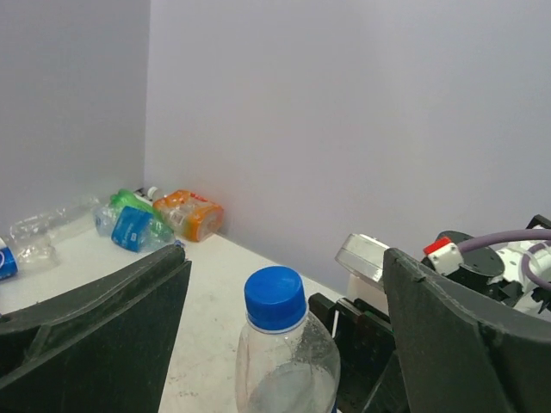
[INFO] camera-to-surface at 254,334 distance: 18.8 cm.
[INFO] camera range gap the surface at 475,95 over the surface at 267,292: 47.3 cm.
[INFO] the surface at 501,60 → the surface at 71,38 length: 76.9 cm.
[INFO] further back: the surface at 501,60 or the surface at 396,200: The surface at 396,200.
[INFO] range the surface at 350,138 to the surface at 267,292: 62.8 cm.
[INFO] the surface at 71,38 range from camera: 69.9 cm.
